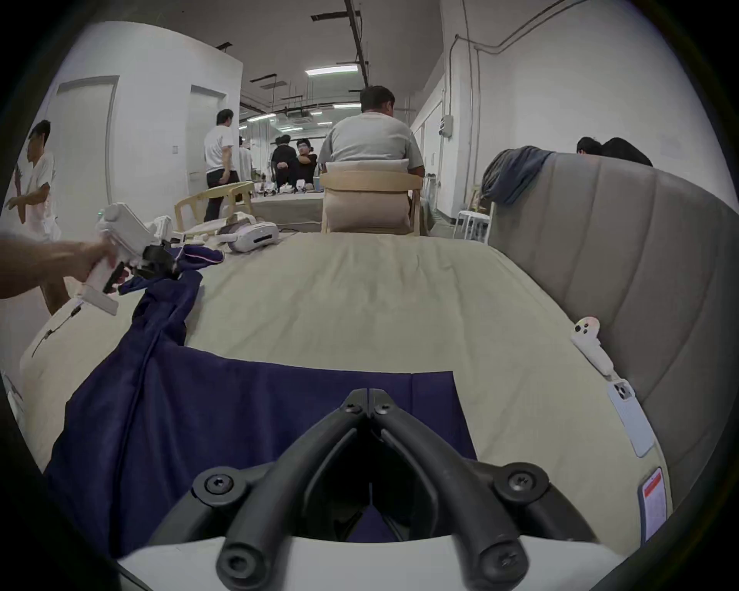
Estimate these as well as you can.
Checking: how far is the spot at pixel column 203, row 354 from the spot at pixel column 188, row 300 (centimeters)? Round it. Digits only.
14
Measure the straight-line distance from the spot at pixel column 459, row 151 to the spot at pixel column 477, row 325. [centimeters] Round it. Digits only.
345
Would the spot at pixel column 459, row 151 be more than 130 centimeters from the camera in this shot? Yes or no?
Yes.
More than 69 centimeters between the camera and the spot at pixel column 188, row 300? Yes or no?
No.
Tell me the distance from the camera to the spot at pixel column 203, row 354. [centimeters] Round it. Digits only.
25
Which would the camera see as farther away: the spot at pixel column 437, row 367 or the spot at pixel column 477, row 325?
spot at pixel column 477, row 325
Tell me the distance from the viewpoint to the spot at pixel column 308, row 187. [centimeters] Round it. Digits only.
255
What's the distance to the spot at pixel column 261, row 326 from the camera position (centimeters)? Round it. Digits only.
33
